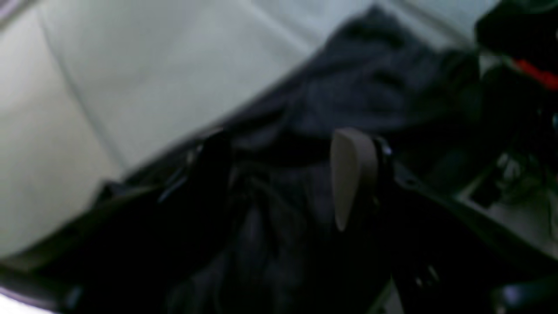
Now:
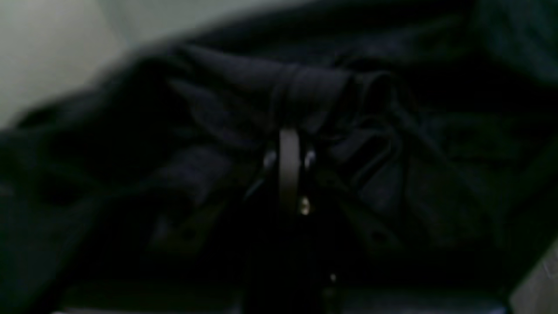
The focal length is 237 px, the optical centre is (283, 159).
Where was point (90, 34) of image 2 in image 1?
[101, 157]
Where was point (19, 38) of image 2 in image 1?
[61, 167]
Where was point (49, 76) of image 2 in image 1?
[77, 185]
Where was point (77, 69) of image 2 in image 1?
[93, 178]
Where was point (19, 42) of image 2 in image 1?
[61, 170]
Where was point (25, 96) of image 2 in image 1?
[62, 199]
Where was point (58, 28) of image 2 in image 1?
[83, 158]
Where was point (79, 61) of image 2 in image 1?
[94, 173]
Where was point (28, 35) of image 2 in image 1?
[66, 165]
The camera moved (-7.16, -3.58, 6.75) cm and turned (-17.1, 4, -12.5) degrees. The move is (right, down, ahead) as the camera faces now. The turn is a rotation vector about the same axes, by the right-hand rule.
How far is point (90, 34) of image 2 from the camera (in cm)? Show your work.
Same point in image 1: (101, 157)
Lens distortion: small
Corrected for the turn = (101, 157) rotated by (17.1, -4, 12.5) degrees = (71, 34)
Parallax in x = 71 - 90 = -19 px
Pixels from centre = 71 - 283 = -212 px
Depth = (focal length * move right - pixels from centre * move ahead) / parallax = (237 * (-7.16) - (-212) * 6.75) / (-19) = (-1696.92 - (-1431)) / (-19) = -265.92 / (-19) = 14.0 cm
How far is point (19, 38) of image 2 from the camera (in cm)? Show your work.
Same point in image 1: (61, 167)
Lens distortion: too large to triangulate
Depth ≈ 12.8 cm
